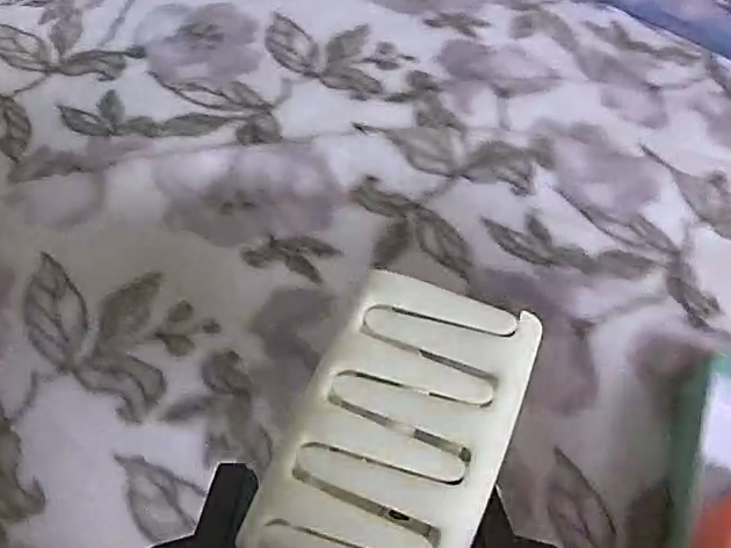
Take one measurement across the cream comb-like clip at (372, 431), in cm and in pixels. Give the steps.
True size ~ 3.0 cm
Endpoints: (301, 399), (493, 485)
Apparent size = sqrt((493 - 301)**2 + (485 - 399)**2) = 210 px
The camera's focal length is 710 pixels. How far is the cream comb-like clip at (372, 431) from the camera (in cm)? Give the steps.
Depth = focal length * true size / apparent size = 710 * 3.0 / 210 = 10.1 cm
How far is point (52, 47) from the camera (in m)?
0.335
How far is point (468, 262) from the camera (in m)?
0.295
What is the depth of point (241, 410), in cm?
25.1
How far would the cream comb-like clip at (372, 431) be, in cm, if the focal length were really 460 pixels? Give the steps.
Depth = focal length * true size / apparent size = 460 * 3.0 / 210 = 6.6 cm
